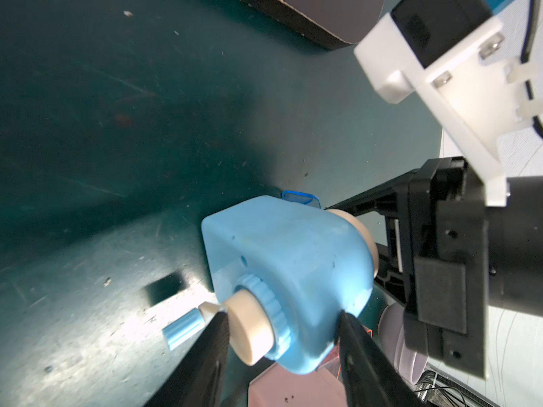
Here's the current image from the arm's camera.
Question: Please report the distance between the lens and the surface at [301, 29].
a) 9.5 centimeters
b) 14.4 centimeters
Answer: b)

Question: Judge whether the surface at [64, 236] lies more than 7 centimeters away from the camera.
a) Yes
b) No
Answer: a)

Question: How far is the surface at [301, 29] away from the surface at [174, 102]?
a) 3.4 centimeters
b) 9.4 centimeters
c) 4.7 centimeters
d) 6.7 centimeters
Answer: b)

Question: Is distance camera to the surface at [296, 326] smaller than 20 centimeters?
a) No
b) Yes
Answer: b)

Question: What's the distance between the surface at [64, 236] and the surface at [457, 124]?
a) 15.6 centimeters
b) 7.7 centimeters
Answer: a)

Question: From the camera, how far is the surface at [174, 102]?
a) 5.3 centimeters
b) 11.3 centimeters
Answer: b)

